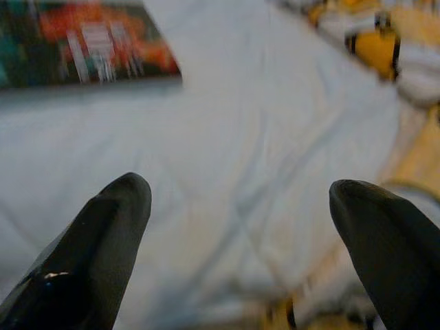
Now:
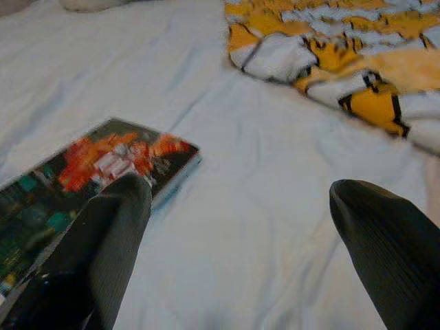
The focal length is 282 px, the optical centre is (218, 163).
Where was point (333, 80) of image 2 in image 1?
[346, 16]
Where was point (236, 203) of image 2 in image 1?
[236, 97]
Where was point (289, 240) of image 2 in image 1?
[278, 135]
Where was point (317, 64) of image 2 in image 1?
out of view
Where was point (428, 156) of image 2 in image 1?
[408, 101]
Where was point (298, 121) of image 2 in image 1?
[304, 46]
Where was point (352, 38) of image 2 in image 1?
out of view
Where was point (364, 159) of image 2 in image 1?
[355, 90]
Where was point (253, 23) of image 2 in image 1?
out of view
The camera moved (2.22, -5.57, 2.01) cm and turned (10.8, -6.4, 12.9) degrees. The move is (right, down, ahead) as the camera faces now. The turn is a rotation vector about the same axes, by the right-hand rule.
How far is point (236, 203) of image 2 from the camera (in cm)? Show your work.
Match in image 1: (236, 97)
Lens distortion: small
With the camera's turn undone = (236, 97) rotated by (-10.8, 6.4, -12.9) degrees = (258, 145)
Parallax in y = 145 - 203 = -58 px
Pixels from centre = 145 - 163 = -18 px
Depth = (focal length * move down - pixels from centre * move ahead) / parallax = (282 * (-5.57) - (-18) * 2.01) / (-58) = (-1570.74 - (-36.18)) / (-58) = -1534.56 / (-58) = 26.5 cm
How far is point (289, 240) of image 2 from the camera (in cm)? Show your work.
Match in image 1: (278, 135)
Lens distortion: small
With the camera's turn undone = (278, 135) rotated by (-10.8, 6.4, -12.9) degrees = (309, 171)
Parallax in y = 171 - 240 = -69 px
Pixels from centre = 171 - 163 = 8 px
Depth = (focal length * move down - pixels from centre * move ahead) / parallax = (282 * (-5.57) - 8 * 2.01) / (-69) = (-1570.74 - 16.08) / (-69) = -1586.82 / (-69) = 23.0 cm
